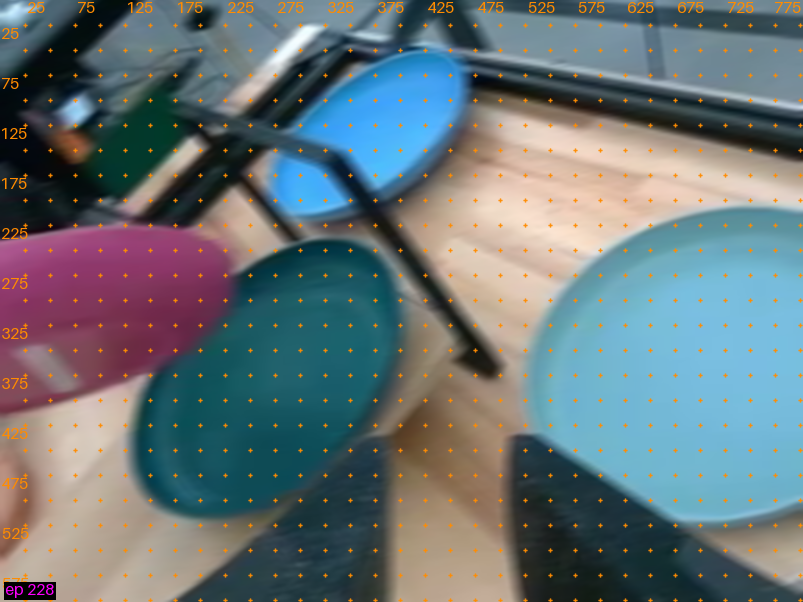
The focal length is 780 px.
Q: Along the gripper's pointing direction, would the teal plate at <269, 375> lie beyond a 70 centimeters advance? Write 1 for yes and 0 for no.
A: 0
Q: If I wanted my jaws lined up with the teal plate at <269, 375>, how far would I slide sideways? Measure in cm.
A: 8.4 centimeters to the left
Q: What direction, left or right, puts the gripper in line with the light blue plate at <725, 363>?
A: right
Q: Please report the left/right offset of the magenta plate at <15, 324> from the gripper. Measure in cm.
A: 15.3 centimeters to the left
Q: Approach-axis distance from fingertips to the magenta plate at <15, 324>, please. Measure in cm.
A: 18.5 centimeters
